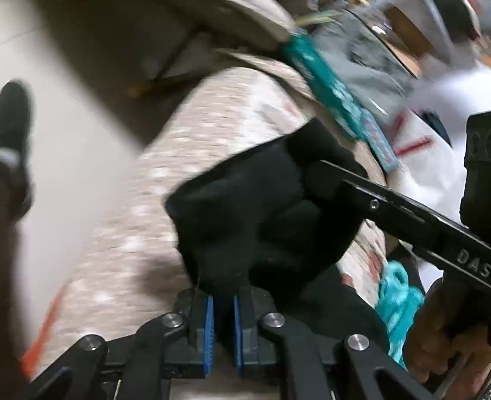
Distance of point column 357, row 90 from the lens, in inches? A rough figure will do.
Depth: 31 in.

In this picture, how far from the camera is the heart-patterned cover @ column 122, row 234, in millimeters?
About 217 mm from the camera.

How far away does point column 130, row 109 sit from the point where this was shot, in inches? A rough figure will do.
Maybe 27 in.

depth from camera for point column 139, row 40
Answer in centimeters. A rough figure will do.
It's about 81 cm away.

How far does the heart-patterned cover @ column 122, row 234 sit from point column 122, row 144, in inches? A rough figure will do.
Looks like 19 in.

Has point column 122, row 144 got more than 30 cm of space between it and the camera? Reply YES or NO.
YES

